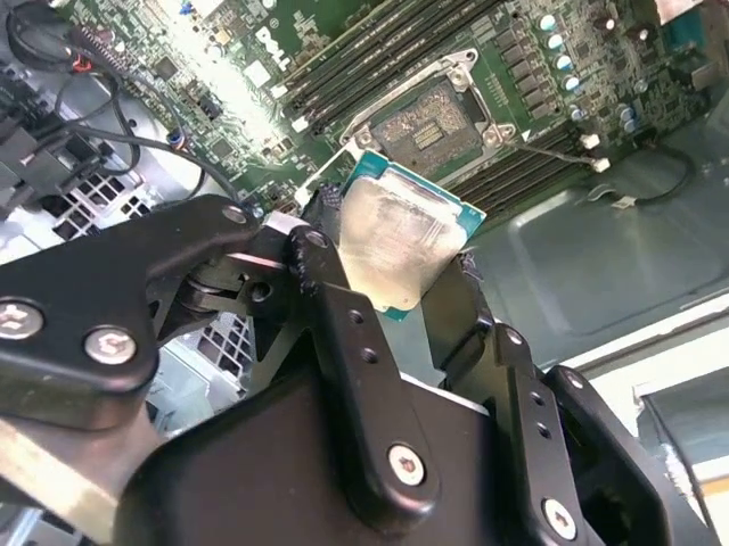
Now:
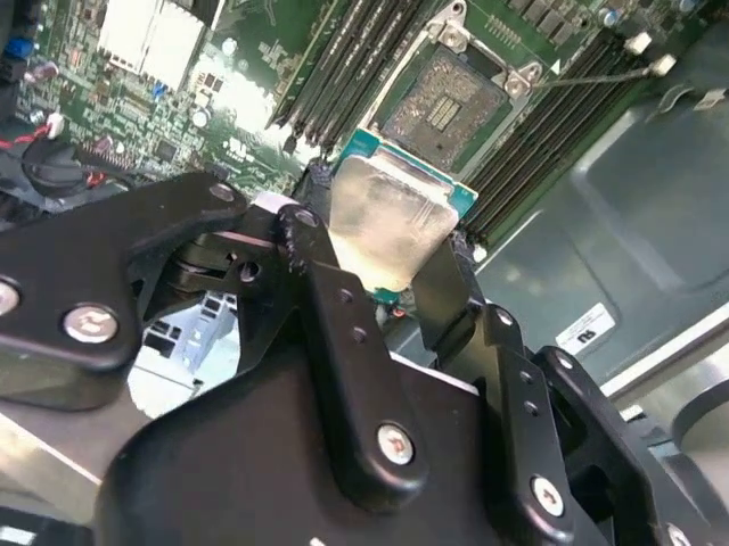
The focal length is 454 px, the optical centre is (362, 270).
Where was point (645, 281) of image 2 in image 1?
[542, 322]
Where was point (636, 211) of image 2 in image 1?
[549, 268]
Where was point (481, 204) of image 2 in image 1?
hidden
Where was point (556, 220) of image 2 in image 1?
[484, 258]
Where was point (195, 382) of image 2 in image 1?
hidden
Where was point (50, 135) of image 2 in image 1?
[51, 4]
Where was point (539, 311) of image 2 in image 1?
hidden
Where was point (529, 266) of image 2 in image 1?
hidden
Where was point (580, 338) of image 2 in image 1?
hidden
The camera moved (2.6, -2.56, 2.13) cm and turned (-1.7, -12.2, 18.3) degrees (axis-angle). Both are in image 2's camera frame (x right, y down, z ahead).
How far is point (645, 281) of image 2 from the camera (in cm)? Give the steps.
In image 1: (542, 322)
Lens distortion: small
Without the rotation = (542, 322) rotated by (1.7, 12.2, -18.3) degrees = (671, 231)
Parallax in y = 231 - 281 = -50 px
Pixels from centre = 231 - 270 = -39 px
Depth = (focal length * move down - pixels from centre * move ahead) / parallax = (454 * (-2.56) - (-39) * 2.13) / (-50) = (-1162.24 - (-83.07)) / (-50) = -1079.17 / (-50) = 21.6 cm
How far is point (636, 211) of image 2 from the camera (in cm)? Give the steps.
In image 1: (549, 268)
Lens distortion: small
Without the rotation = (549, 268) rotated by (1.7, 12.2, -18.3) degrees = (660, 171)
Parallax in y = 171 - 211 = -40 px
Pixels from centre = 171 - 270 = -99 px
Depth = (focal length * move down - pixels from centre * move ahead) / parallax = (454 * (-2.56) - (-99) * 2.13) / (-40) = (-1162.24 - (-210.87)) / (-40) = -951.37 / (-40) = 23.8 cm
